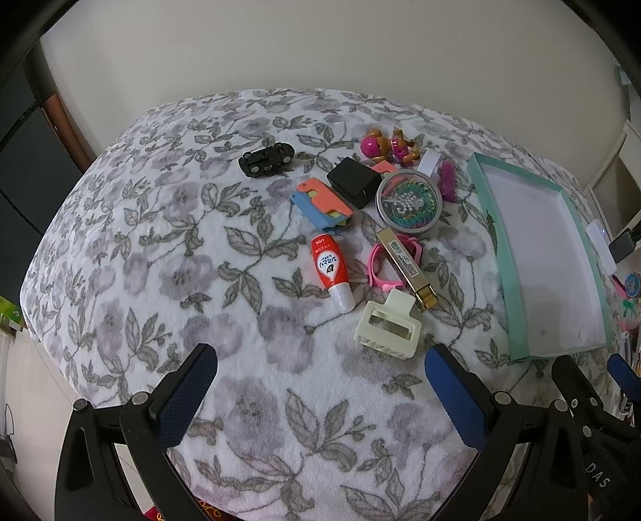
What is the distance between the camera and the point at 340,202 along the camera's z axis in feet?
0.824

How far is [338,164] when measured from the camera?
26.9cm

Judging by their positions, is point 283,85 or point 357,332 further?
point 283,85

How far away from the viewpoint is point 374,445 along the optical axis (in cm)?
16.7

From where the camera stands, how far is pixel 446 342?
20.3cm

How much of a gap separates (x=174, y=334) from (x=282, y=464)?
6.37 inches

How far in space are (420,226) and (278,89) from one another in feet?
1.594

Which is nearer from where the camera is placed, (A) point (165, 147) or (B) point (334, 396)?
(B) point (334, 396)

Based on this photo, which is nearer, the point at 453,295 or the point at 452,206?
the point at 453,295

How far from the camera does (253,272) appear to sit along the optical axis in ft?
0.792

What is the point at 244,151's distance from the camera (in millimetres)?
334

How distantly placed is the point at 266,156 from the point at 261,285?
6.82 inches

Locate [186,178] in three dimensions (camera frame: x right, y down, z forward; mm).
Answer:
(-203, -149, 317)

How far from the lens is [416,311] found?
0.716 feet

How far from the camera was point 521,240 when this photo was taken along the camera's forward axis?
0.807 feet

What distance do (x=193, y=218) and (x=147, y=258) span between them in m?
0.079

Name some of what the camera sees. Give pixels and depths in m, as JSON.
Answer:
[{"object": "gold bar", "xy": [407, 263], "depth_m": 0.200}, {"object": "toy car", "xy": [267, 158], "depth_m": 0.289}, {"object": "round tin", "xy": [409, 200], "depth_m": 0.232}, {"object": "red tube", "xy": [331, 269], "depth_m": 0.219}, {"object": "black cube", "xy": [353, 182], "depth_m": 0.253}, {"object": "empty teal box", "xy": [497, 225], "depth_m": 0.231}]

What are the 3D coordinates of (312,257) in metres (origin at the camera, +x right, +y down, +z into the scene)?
(-0.007, -0.018, 0.247)
